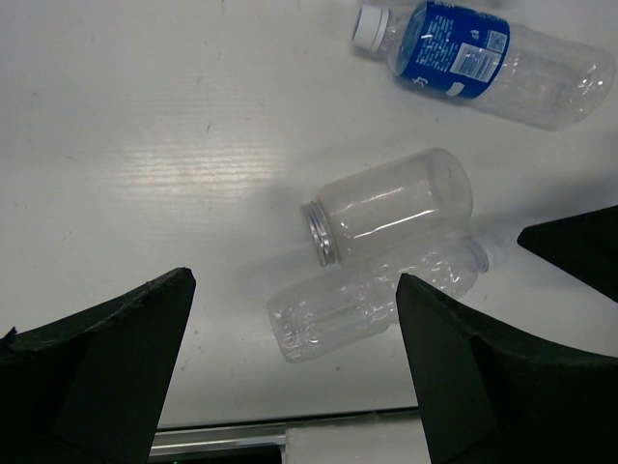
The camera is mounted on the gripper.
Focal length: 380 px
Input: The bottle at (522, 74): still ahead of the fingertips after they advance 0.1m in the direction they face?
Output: Yes
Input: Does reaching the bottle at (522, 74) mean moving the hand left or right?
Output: I'm going with right.
